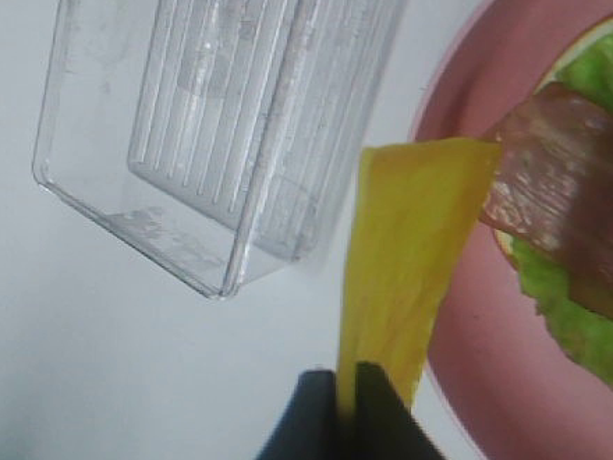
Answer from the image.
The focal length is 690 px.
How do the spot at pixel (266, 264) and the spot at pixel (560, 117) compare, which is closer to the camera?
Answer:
The spot at pixel (560, 117).
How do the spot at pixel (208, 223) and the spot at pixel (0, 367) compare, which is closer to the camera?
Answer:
The spot at pixel (208, 223).
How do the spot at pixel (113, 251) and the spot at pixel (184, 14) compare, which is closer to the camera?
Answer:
The spot at pixel (184, 14).
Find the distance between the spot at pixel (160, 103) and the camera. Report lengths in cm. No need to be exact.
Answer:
Roughly 35 centimetres.
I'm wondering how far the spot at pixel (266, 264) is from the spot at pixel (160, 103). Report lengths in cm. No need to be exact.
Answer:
Roughly 10 centimetres in a straight line.
